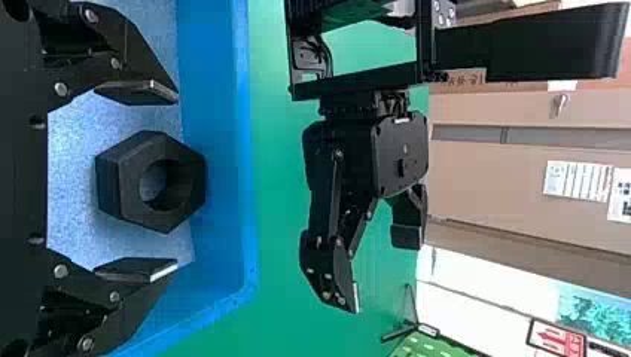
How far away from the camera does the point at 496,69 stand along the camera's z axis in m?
0.153

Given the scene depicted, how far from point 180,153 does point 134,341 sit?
174 mm

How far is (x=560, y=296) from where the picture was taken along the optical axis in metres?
2.418

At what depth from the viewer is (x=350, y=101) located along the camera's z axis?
0.658 feet

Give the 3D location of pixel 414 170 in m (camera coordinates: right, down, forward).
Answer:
(0.067, -0.008, 0.221)

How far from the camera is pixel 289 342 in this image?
57.0 centimetres

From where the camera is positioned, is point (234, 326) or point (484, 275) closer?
point (234, 326)

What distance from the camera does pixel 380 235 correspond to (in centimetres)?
78.5

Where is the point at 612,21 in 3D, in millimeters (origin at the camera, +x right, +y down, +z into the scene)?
(113, -61, 122)

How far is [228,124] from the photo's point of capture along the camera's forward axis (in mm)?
330

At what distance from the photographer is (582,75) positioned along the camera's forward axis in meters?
0.130

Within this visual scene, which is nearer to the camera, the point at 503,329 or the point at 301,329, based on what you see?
the point at 301,329

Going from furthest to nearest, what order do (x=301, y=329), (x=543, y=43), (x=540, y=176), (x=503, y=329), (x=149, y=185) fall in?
(x=540, y=176), (x=503, y=329), (x=301, y=329), (x=149, y=185), (x=543, y=43)

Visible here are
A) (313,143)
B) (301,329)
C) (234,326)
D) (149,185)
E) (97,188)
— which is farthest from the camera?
(301,329)

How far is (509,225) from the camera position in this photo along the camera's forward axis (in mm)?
2038

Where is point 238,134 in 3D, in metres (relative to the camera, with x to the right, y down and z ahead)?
(-0.079, -0.048, 0.327)

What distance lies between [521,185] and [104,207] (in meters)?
2.236

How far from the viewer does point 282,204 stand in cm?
51.7

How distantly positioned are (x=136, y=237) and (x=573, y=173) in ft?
7.242

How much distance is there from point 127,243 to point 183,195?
0.074 metres

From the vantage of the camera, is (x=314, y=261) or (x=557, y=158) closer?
(x=314, y=261)

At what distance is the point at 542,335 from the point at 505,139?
1.271 metres

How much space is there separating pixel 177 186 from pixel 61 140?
0.109 metres
